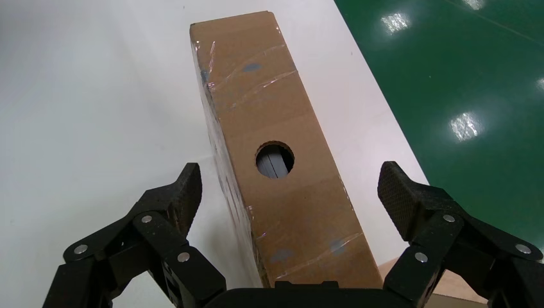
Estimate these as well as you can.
Q1. Estimate how far from the lens the spot at pixel (433, 266) is. Reply in plain English.
A1. From the viewpoint of this photo, the spot at pixel (433, 266) is 7.7 cm away.

Q2. Say the depth of the spot at pixel (412, 278). Reply in plain English.
A2. Measured from the camera, the spot at pixel (412, 278) is 7.3 cm away.

Q3. Which is nearest the camera out of the spot at pixel (68, 143) and the spot at pixel (485, 290)? Reply in plain English.
A3. Of the spot at pixel (68, 143) and the spot at pixel (485, 290), the camera is closer to the spot at pixel (485, 290).

Q4. How much distance separates the camera from the spot at pixel (84, 283)? Reply in plain English.
A4. The spot at pixel (84, 283) lies at roughly 7.4 cm from the camera.

Q5. What depth would a depth sensor at the camera report for the spot at pixel (71, 21)? Reply in plain English.
A5. The distance between the camera and the spot at pixel (71, 21) comes out to 40.3 cm.

Q6. Tell me how far it is between the spot at pixel (221, 73) and the spot at pixel (412, 278). Reply in plain English.
A6. The straight-line distance between the spot at pixel (221, 73) and the spot at pixel (412, 278) is 13.1 cm.

Q7. how far away is the spot at pixel (221, 73) from the camera in this shot
Reply in plain English.
A7. In this image, the depth of the spot at pixel (221, 73) is roughly 15.5 cm.

